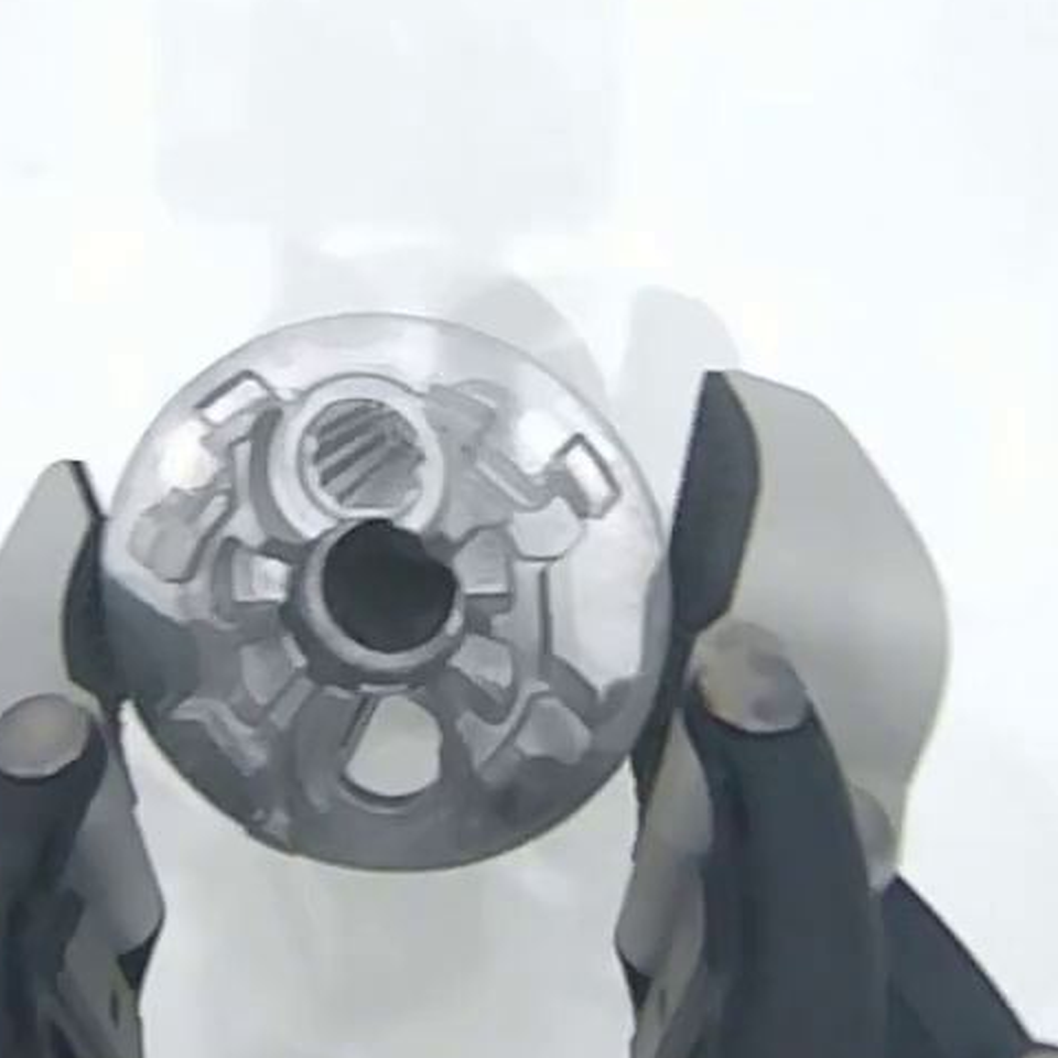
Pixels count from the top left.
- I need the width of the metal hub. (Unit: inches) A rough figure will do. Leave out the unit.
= 2
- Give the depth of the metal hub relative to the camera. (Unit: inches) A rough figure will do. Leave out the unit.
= 4
